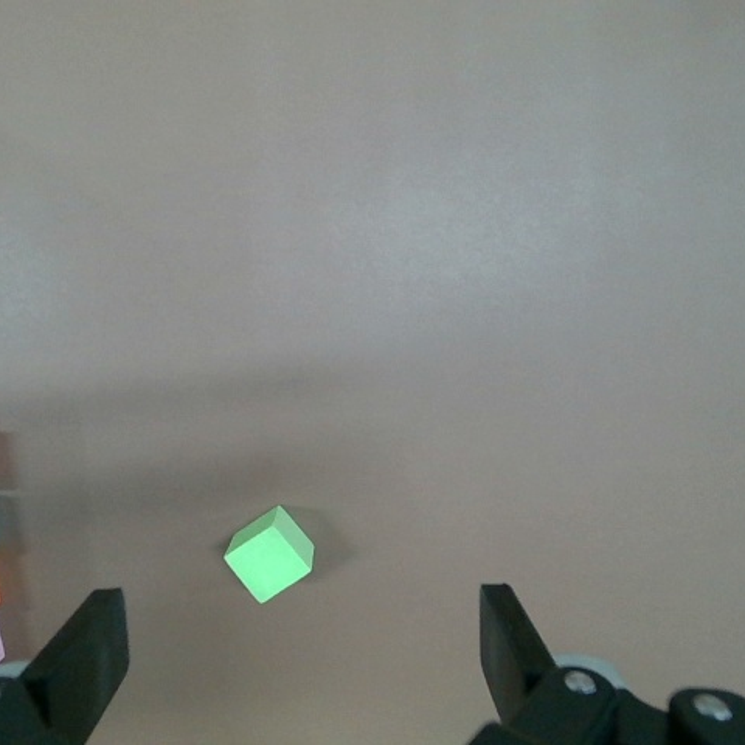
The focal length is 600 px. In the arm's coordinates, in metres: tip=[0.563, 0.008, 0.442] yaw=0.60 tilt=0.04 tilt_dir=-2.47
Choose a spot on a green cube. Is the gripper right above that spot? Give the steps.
Green cube: at (270, 554)
Going straight down, the gripper lands at: (349, 381)
Error right in the picture ≈ -0.074 m
Error up in the picture ≈ -0.156 m
Picture right, in the arm's axes = (cos(yaw), sin(yaw)) = (cos(0.60), sin(0.60)) = (0.825, 0.565)
Picture up, in the arm's axes = (-sin(yaw), cos(yaw)) = (-0.565, 0.825)
Move = error right * picture right + error up * picture up = -0.074 * (0.825, 0.565) + (-0.156) * (-0.565, 0.825) = (0.027, -0.171) m
New position = tip + move = (0.563, 0.008) + (0.027, -0.171) = (0.590, -0.163) m
Length of the move = sqrt(0.027^2 + (-0.171)^2) = 0.173 m
Lined up (within 0.02 m)? 0.173 >= 0.02, so no
